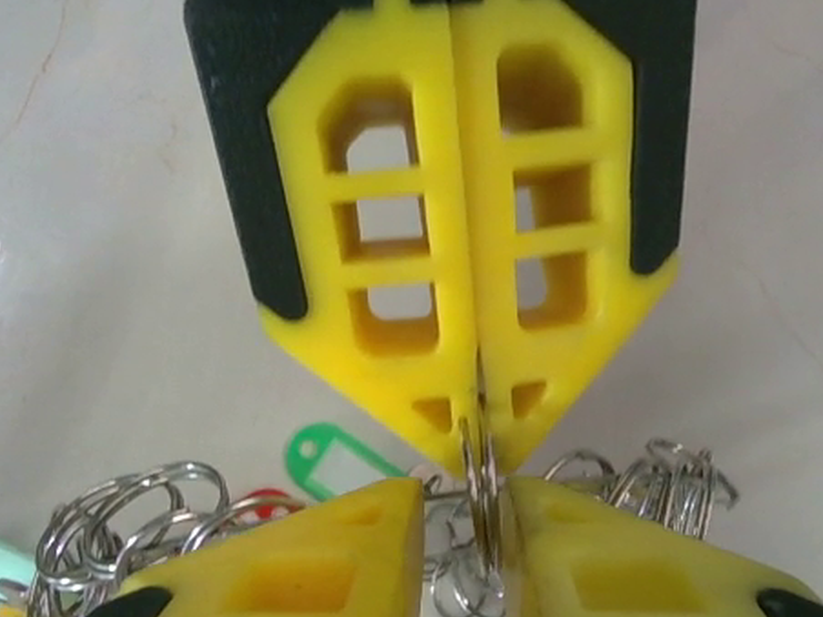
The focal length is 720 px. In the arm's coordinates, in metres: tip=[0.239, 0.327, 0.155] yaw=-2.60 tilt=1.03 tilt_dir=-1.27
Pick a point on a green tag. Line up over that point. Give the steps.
Green tag: pixel (332, 463)
Where the gripper would land: (285, 592)
Gap right in the picture: about 0.011 m
Gap up in the picture: about 0.039 m
Picture right, in the arm's axes = (cos(yaw), sin(yaw)) = (cos(-2.60), sin(-2.60)) = (-0.857, -0.516)
Picture up, in the arm's axes = (-sin(yaw), cos(yaw)) = (0.516, -0.857)
Move = gap right * picture right + gap up * picture up = 0.011 * (-0.857, -0.516) + 0.039 * (0.516, -0.857) = (0.011, -0.039) m
New position = tip + move = (0.239, 0.327) + (0.011, -0.039) = (0.250, 0.288) m
Length of the move = sqrt(0.011^2 + (-0.039)^2) = 0.041 m
Lined up to begin with (within 0.02 m)? 0.041 >= 0.02, so no
